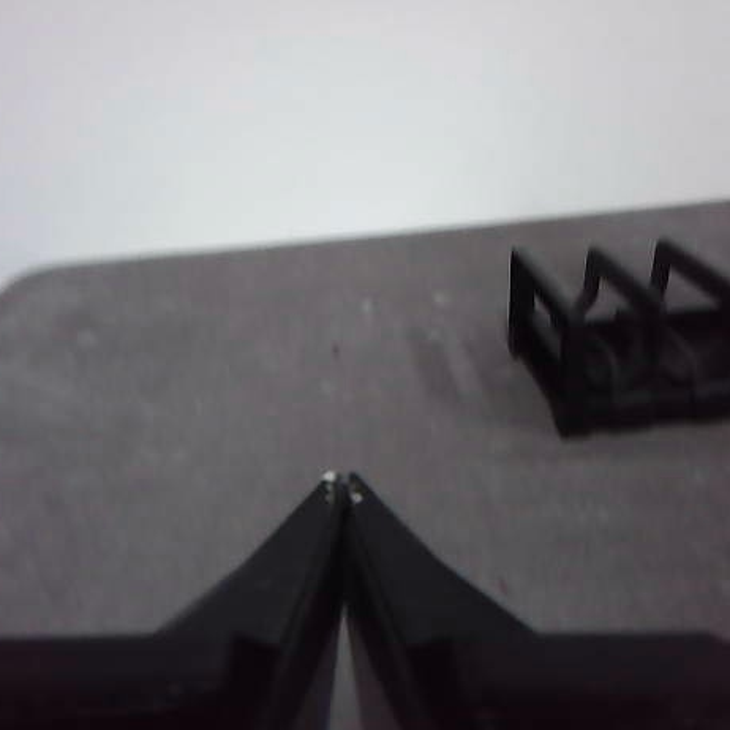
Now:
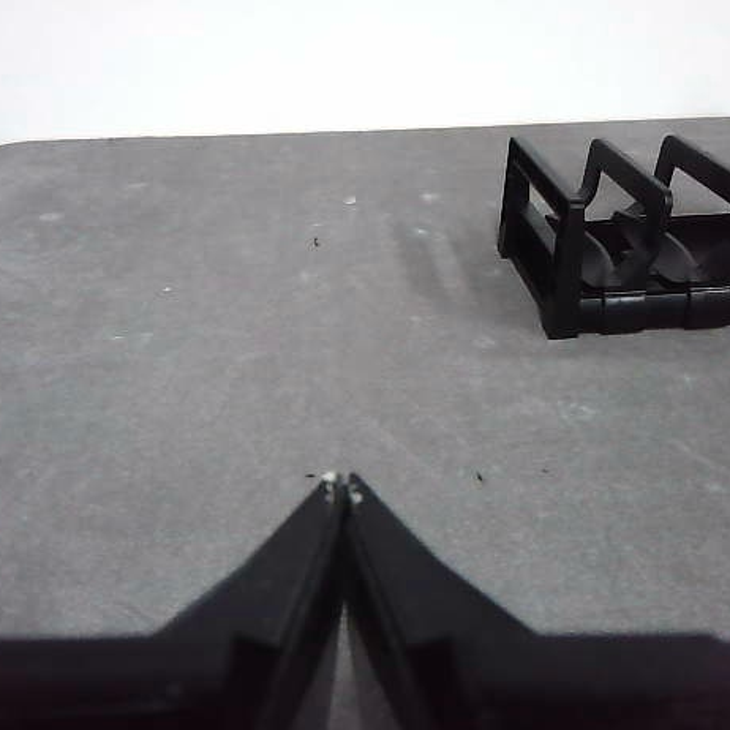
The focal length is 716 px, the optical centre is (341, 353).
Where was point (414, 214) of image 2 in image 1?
[428, 317]
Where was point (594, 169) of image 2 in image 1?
[593, 275]
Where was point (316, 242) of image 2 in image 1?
[336, 351]
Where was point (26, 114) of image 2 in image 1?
[62, 240]
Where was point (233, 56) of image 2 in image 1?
[251, 177]
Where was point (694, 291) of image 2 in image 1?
[697, 387]
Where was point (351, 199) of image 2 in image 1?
[367, 306]
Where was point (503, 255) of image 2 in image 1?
[514, 356]
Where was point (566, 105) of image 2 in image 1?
[567, 200]
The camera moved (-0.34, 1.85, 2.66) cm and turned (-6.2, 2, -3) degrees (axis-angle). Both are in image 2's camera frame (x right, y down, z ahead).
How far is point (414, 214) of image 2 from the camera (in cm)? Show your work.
Same point in image 1: (428, 317)
Lens distortion: small
Without the rotation = (428, 317) rotated by (6.2, -2, 3) degrees = (407, 243)
Parallax in y = 243 - 214 = 29 px
Pixels from centre = 243 - 353 = -110 px
Depth = (focal length * move down - pixels from centre * move ahead) / parallax = (716 * 1.85 - (-110) * 2.66) / 29 = (1324.6 - (-292.6)) / 29 = 1617.2 / 29 = 55.8 cm
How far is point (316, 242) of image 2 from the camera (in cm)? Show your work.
Same point in image 1: (336, 351)
Lens distortion: small
Without the rotation = (336, 351) rotated by (6.2, -2, 3) degrees = (313, 272)
Parallax in y = 272 - 242 = 30 px
Pixels from centre = 272 - 353 = -81 px
Depth = (focal length * move down - pixels from centre * move ahead) / parallax = (716 * 1.85 - (-81) * 2.66) / 30 = (1324.6 - (-215.46)) / 30 = 1540.06 / 30 = 51.3 cm
